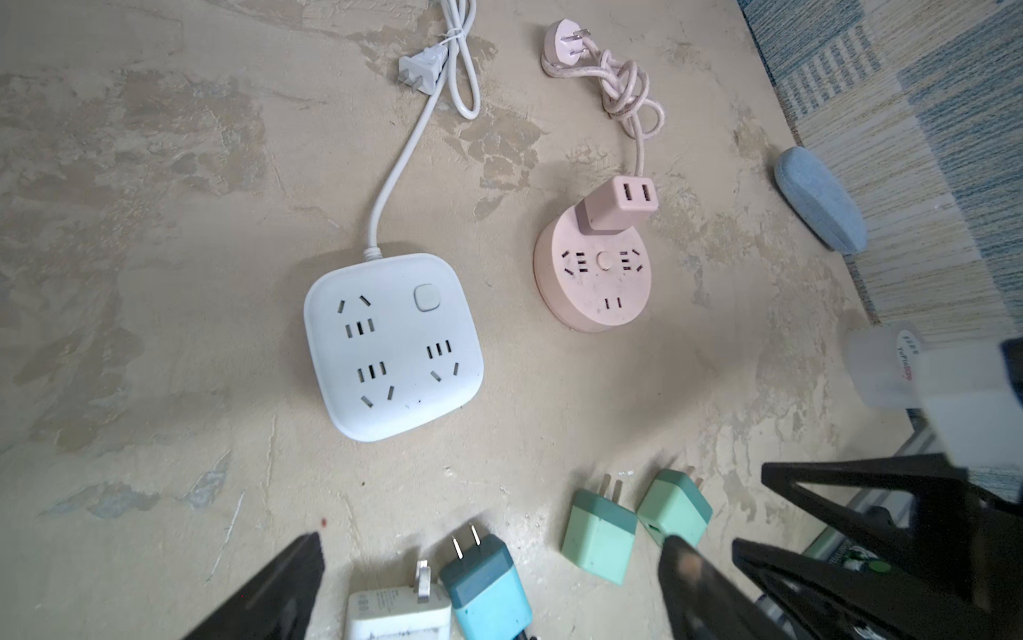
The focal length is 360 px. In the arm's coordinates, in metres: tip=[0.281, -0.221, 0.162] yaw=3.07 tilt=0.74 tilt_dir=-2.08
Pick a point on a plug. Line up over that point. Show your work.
Plug: pixel (481, 581)
Going straight down, the gripper lands at: (402, 438)
Error right in the picture ≈ 0.044 m
Error up in the picture ≈ -0.073 m
Picture right, in the arm's axes = (cos(yaw), sin(yaw)) = (cos(3.07), sin(3.07)) = (-0.997, 0.072)
Picture up, in the arm's axes = (-sin(yaw), cos(yaw)) = (-0.072, -0.997)
Move = error right × picture right + error up × picture up = 0.044 × (-0.997, 0.072) + (-0.073) × (-0.072, -0.997) = (-0.039, 0.076) m
Goal = tip + move = (0.281, -0.221) + (-0.039, 0.076) = (0.242, -0.145) m
Length of the move = √((-0.039)² + 0.076²) = 0.085 m
Lined up already (within 0.02 m)? 0.085 ≥ 0.02, so no
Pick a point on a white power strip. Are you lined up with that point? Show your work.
White power strip: pixel (396, 352)
Going straight down, the gripper lands at: (402, 438)
Error right in the picture ≈ -0.010 m
Error up in the picture ≈ 0.050 m
Picture right, in the arm's axes = (cos(yaw), sin(yaw)) = (cos(3.07), sin(3.07)) = (-0.997, 0.072)
Picture up, in the arm's axes = (-sin(yaw), cos(yaw)) = (-0.072, -0.997)
Move = error right × picture right + error up × picture up = -0.010 × (-0.997, 0.072) + 0.050 × (-0.072, -0.997) = (0.006, -0.051) m
Goal = tip + move = (0.281, -0.221) + (0.006, -0.051) = (0.287, -0.272) m
Length of the move = √(0.006² + (-0.051)²) = 0.051 m
Lined up (within 0.02 m)? 0.051 ≥ 0.02, so no
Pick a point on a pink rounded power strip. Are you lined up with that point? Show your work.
Pink rounded power strip: pixel (591, 272)
Going straight down, the gripper lands at: (402, 438)
Error right in the picture ≈ 0.141 m
Error up in the picture ≈ 0.115 m
Picture right, in the arm's axes = (cos(yaw), sin(yaw)) = (cos(3.07), sin(3.07)) = (-0.997, 0.072)
Picture up, in the arm's axes = (-sin(yaw), cos(yaw)) = (-0.072, -0.997)
Move = error right × picture right + error up × picture up = 0.141 × (-0.997, 0.072) + 0.115 × (-0.072, -0.997) = (-0.149, -0.105) m
Goal = tip + move = (0.281, -0.221) + (-0.149, -0.105) = (0.132, -0.326) m
Length of the move = √((-0.149)² + (-0.105)²) = 0.182 m
Lined up (within 0.02 m)? 0.182 ≥ 0.02, so no
